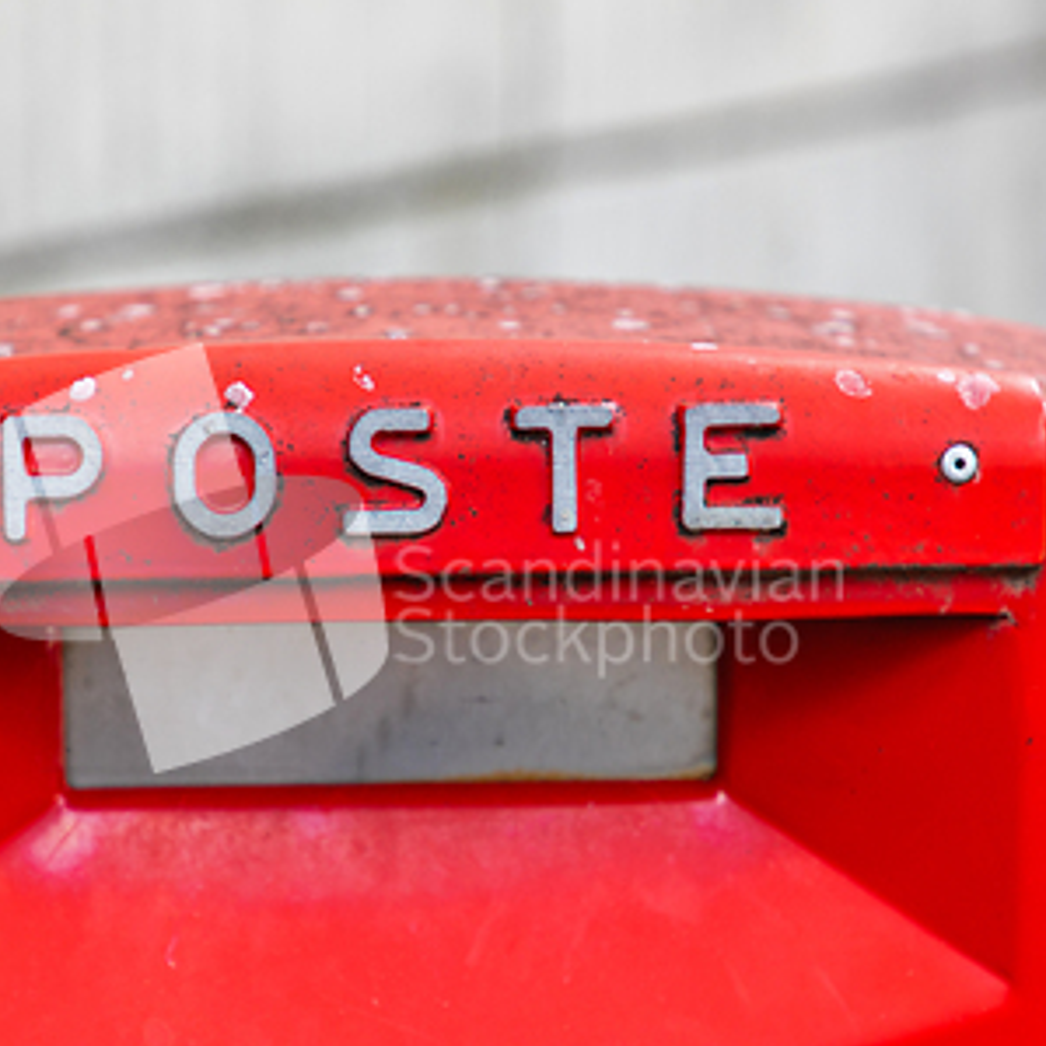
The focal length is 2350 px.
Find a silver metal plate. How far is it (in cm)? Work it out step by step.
Location: (386, 704)
Endpoints: (64, 704), (715, 697)
Size in pixels = √((715 - 64)² + (704 - 697)²) = 651 px
True size ≈ 17.0 cm
Distance from the camera = focal length × true size / size in pixels = 2350 × 17.0 / 651 = 61.4 cm
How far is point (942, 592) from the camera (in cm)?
57.9
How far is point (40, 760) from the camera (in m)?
0.609
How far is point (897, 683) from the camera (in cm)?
60.2
